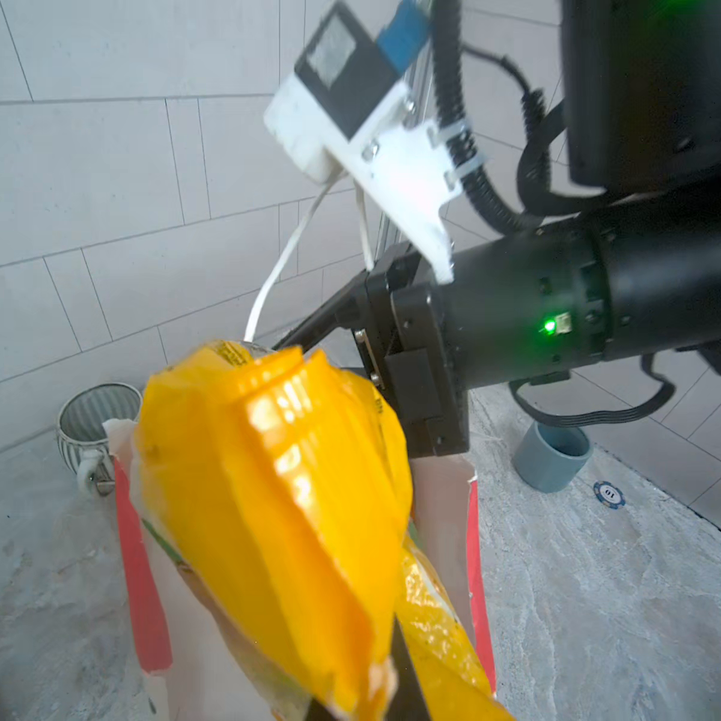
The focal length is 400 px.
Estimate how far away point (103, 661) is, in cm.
35.6
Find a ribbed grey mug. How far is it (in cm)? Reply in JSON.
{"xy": [109, 401], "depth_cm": 48.7}
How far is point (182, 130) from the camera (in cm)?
46.8
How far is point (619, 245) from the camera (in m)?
0.135
